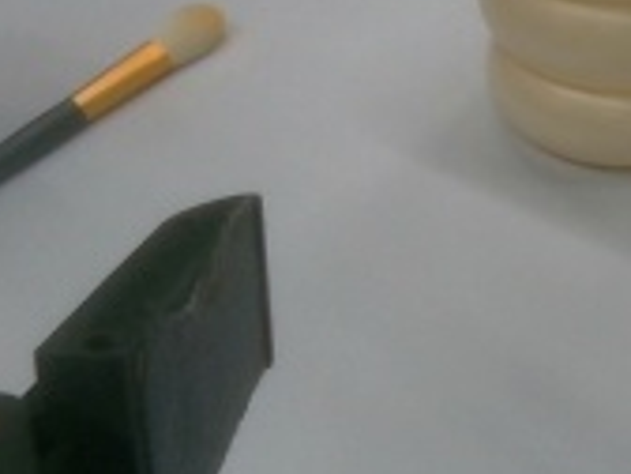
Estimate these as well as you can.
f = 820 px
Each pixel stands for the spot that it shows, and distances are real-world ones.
Query: How far is the spot at pixel <24, 295> located from the spot at pixel <606, 65>? Use a full sentence.
Result: The spot at pixel <606, 65> lies at a distance from the spot at pixel <24, 295> of about 8.1 in.
Query: Compute the depth of the spot at pixel <129, 193> in camera coordinates. Use a full sentence.
Result: The spot at pixel <129, 193> sits 12.6 in from the camera.
Query: Distance of the spot at pixel <24, 295> from the lens? Use a full sentence.
Result: Measured from the camera, the spot at pixel <24, 295> is 11.6 in away.
Query: Find the depth of the spot at pixel <306, 445>. Use a full sentence.
Result: The camera sees the spot at pixel <306, 445> at a depth of 8.9 in.
Query: distance from camera to the spot at pixel <501, 472>? Use a full sentence.
Result: By my estimate, the spot at pixel <501, 472> is 8.1 in from the camera.
Query: Compare the depth of the spot at pixel <234, 159> and the spot at pixel <580, 141>; which is closer to the camera? Use a full sentence.
Result: In the comparison between the spot at pixel <234, 159> and the spot at pixel <580, 141>, the closer to the camera is the spot at pixel <580, 141>.
Query: Find the depth of the spot at pixel <606, 65>. Use a full sentence.
Result: Looking through the camera, the spot at pixel <606, 65> is about 9.4 in away.
Query: distance the spot at pixel <129, 193> and the spot at pixel <234, 159>
Use a full sentence.
Result: Going straight from the spot at pixel <129, 193> to the spot at pixel <234, 159> covers 1.6 in.
